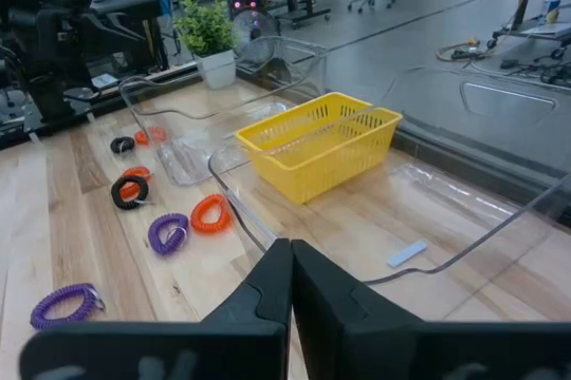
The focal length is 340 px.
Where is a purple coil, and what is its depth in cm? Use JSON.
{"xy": [165, 248], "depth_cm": 33.4}
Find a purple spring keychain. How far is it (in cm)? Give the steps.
Pixel: (80, 289)
Edges: (32, 312), (100, 297)
Apparent size = √((100 − 32)² + (312 − 297)²) = 70 px
True size ≈ 6.1 cm
Depth = focal length × true size ÷ apparent size = 340 × 6.1 ÷ 70 = 29.6 cm
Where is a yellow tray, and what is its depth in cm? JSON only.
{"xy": [306, 143], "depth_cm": 44.2}
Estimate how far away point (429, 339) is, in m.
0.035
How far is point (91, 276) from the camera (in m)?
0.332
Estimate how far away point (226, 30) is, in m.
0.644
